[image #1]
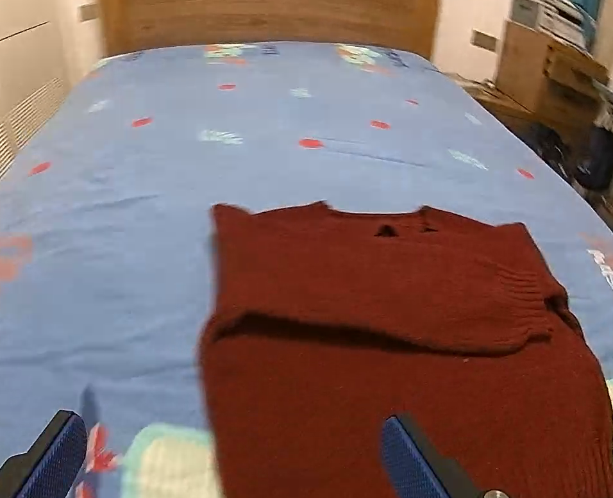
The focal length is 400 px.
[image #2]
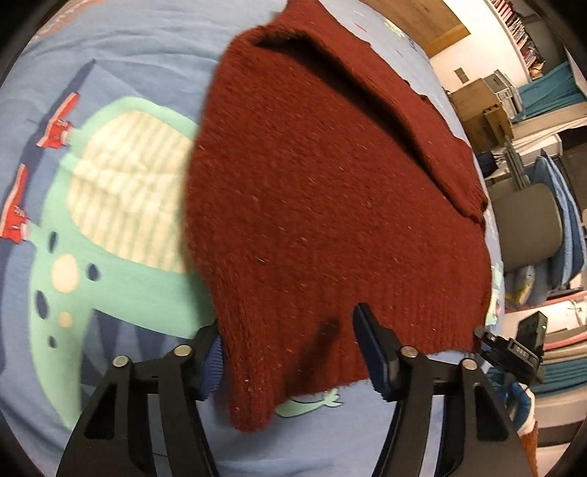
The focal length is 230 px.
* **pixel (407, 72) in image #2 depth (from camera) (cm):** 54.4
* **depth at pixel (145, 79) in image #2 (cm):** 12.4
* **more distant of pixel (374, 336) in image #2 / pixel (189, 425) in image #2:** pixel (374, 336) in image #2
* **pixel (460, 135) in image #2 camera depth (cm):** 71.7
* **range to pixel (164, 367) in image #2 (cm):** 6.2
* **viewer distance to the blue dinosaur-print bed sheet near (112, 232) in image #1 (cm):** 59.2
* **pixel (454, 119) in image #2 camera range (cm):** 75.1
